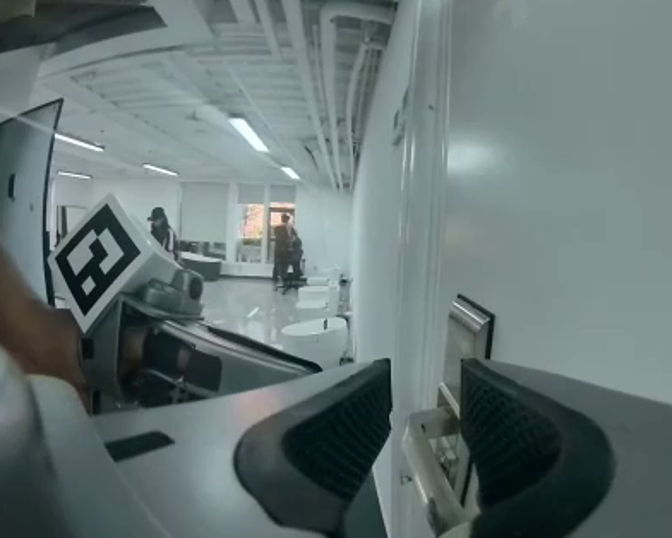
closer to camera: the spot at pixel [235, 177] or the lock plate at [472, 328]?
The lock plate at [472, 328] is closer to the camera.
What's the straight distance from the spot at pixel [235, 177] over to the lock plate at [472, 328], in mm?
The distance is about 4412mm.
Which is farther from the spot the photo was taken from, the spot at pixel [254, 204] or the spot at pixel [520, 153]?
I'd go with the spot at pixel [254, 204].
